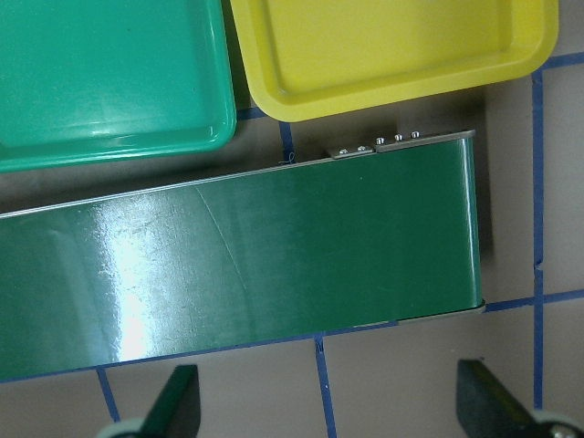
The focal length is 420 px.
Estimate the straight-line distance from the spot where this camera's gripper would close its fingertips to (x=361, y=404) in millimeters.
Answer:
362

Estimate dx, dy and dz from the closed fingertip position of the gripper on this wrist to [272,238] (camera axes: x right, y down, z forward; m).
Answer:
(-0.030, -0.041, 0.194)

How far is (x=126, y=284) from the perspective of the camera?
0.365m

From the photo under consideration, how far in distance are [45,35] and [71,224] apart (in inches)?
6.83

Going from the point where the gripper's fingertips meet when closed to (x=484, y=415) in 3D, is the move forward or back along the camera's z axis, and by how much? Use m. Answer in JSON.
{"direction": "back", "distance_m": 0.036}

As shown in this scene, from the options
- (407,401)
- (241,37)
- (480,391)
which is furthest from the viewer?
(407,401)

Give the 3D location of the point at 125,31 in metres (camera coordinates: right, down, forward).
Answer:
(-0.148, -0.166, 0.373)

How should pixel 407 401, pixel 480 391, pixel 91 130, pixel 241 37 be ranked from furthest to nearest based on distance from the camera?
pixel 407 401 > pixel 91 130 > pixel 241 37 > pixel 480 391

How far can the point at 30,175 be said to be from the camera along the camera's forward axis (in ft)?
1.341

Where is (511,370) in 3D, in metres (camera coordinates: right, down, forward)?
(0.242, 0.168, 0.470)

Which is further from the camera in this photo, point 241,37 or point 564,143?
point 564,143

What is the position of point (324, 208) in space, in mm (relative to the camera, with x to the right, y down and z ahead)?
(25, -9, 348)

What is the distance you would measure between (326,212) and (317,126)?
0.095m

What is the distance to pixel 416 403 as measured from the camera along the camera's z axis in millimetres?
482

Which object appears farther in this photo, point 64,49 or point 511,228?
point 511,228

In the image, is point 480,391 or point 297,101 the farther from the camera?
point 297,101

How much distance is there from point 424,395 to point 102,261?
1.213 ft

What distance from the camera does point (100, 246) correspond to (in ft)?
1.169

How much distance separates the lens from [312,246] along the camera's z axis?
356mm

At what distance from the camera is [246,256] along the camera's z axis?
1.177ft

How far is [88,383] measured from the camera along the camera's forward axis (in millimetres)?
473

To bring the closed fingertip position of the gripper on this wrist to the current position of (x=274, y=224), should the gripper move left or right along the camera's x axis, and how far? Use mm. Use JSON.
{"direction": "left", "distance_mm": 28}

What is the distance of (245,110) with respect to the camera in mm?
393

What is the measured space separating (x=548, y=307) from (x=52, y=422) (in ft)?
1.868

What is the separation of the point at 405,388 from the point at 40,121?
1.524 ft

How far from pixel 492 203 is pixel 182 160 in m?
0.305

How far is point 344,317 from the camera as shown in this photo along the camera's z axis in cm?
37.3
